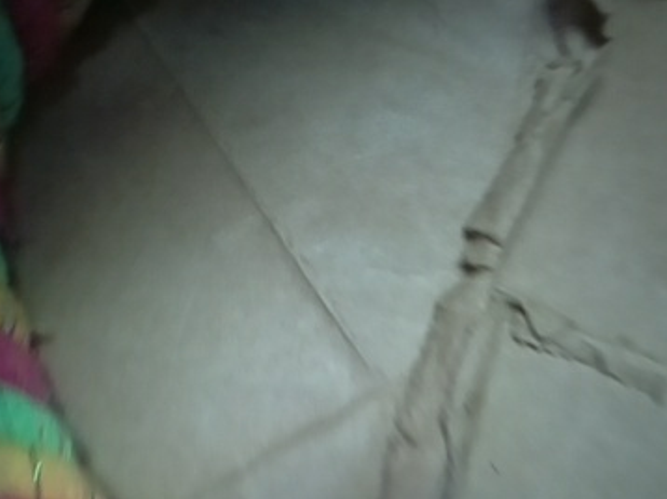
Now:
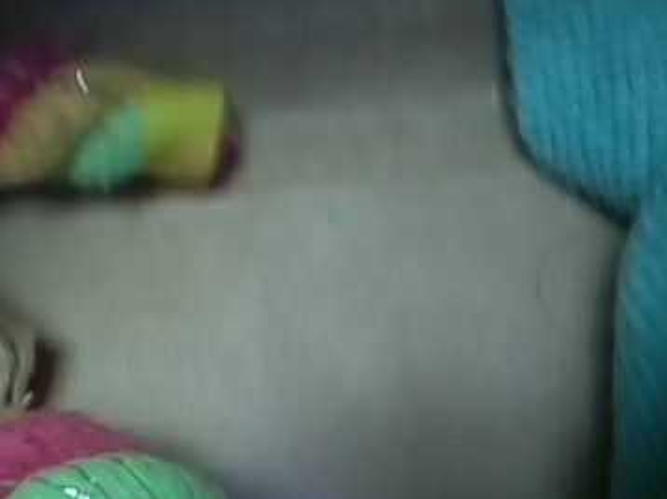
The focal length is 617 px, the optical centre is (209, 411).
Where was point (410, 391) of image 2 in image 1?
out of view
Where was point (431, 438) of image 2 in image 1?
out of view
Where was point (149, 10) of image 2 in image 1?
out of view
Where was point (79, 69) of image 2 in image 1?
out of view
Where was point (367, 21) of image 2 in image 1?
out of view
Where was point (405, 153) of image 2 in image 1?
out of view
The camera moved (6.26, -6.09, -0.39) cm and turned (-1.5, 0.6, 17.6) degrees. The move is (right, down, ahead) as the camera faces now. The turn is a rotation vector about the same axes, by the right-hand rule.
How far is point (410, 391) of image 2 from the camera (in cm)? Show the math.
Same point in image 1: out of view, so can't triangulate
Depth ≈ 7.7 cm
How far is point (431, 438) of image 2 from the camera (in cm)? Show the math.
Same point in image 1: out of view, so can't triangulate
Depth ≈ 7.6 cm
